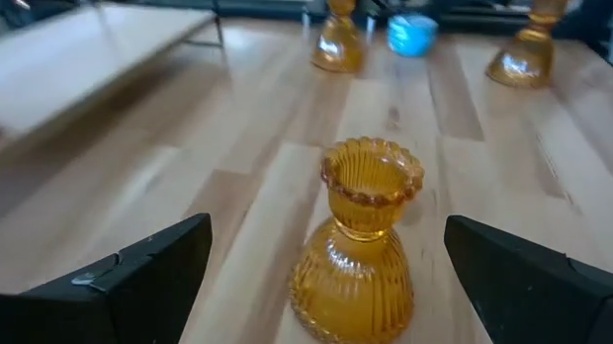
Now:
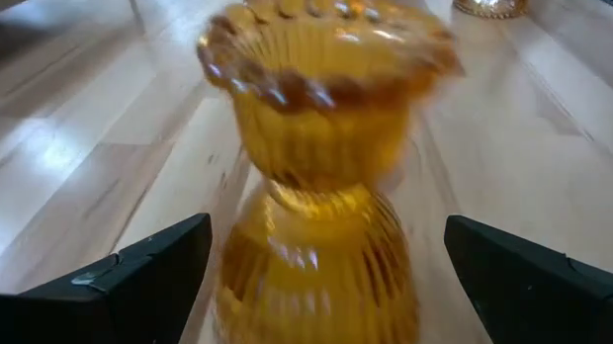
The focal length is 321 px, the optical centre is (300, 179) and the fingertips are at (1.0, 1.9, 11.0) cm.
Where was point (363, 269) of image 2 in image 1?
[379, 270]
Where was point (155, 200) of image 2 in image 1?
[254, 216]
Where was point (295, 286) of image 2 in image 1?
[341, 277]
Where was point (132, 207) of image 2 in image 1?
[239, 222]
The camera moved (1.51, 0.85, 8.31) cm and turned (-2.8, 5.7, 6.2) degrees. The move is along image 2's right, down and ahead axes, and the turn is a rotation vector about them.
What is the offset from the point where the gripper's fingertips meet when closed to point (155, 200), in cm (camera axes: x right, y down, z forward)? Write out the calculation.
In image 1: (254, 216)
Lens distortion: small
Corrected for the turn = (254, 216) rotated by (2.8, -5.7, -6.2) degrees = (225, 207)
Shift in x = 225 - 155 = 70 px
Pixels from centre = 225 - 300 = -75 px
Depth = (focal length · move right - pixels from centre · move ahead) / shift = (321 · 1.51 - (-75) · 8.31) / 70 = (484.71 - (-623.25)) / 70 = 1107.96 / 70 = 15.8 cm
Right of the camera = (x - centre x) · depth / focal length = (155 - 300) · 15.8 / 321 = -7.1 cm
Down from the camera = (y - centre y) · depth / focal length = (200 - 179) · 15.8 / 321 = 1.0 cm
From the fingertips = (right, down, depth) - fingertips = (-7.1, 1.0, 15.8) - (1.0, 1.9, 11.0) = (-8.1, -0.9, 4.8) cm
Between the fingers? no
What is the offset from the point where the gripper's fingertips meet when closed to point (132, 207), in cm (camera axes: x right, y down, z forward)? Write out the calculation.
In image 1: (239, 222)
Lens distortion: small
Corrected for the turn = (239, 222) rotated by (2.8, -5.7, -6.2) degrees = (210, 215)
Shift in x = 210 - 132 = 78 px
Pixels from centre = 210 - 300 = -90 px
Depth = (focal length · move right - pixels from centre · move ahead) / shift = (321 · 1.51 - (-90) · 8.31) / 78 = (484.71 - (-747.9)) / 78 = 1232.61 / 78 = 15.8 cm
Right of the camera = (x - centre x) · depth / focal length = (132 - 300) · 15.8 / 321 = -8.3 cm
Down from the camera = (y - centre y) · depth / focal length = (207 - 179) · 15.8 / 321 = 1.4 cm
From the fingertips = (right, down, depth) - fingertips = (-8.3, 1.4, 15.8) - (1.0, 1.9, 11.0) = (-9.3, -0.5, 4.8) cm
Between the fingers? no
